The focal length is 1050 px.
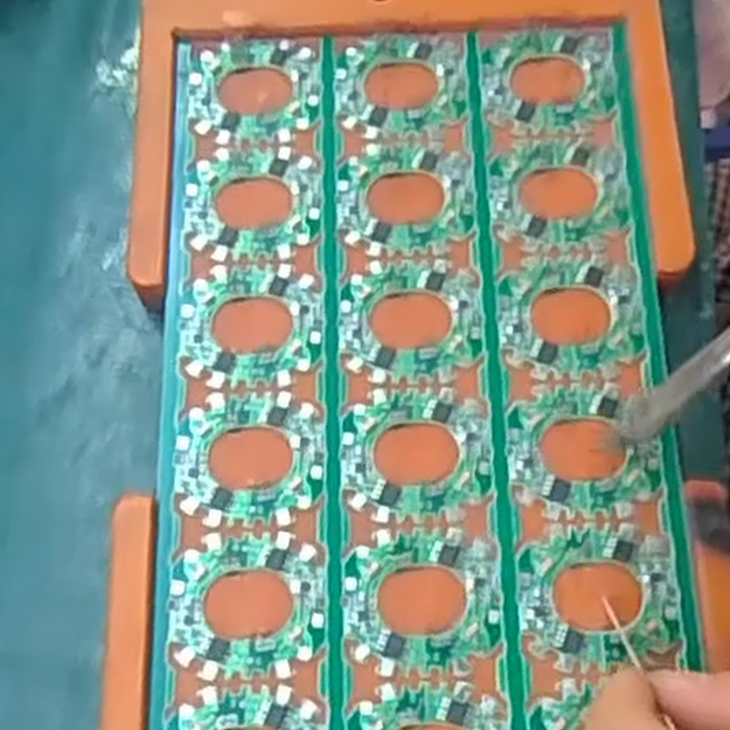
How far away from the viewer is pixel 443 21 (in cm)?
28.8

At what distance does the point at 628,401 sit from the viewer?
0.828 feet

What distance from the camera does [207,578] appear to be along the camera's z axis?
239mm

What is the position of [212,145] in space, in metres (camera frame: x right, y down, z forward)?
(-0.040, -0.058, 0.278)

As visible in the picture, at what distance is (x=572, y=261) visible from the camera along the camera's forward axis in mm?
265

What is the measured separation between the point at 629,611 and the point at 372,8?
0.171m

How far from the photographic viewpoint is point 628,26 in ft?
0.942

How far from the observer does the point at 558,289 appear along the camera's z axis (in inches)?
10.36

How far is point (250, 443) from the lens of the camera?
25.0 cm

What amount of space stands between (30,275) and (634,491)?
0.164 meters

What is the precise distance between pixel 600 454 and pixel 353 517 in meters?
0.060

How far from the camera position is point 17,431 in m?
0.261

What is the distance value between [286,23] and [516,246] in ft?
0.292

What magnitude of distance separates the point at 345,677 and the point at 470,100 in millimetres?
152

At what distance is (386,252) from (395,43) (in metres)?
0.062

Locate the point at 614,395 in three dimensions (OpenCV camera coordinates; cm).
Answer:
(6.0, 0.7, 25.3)

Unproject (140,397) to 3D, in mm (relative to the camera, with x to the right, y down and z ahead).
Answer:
(-57, 8, 265)

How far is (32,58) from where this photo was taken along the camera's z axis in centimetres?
30.2
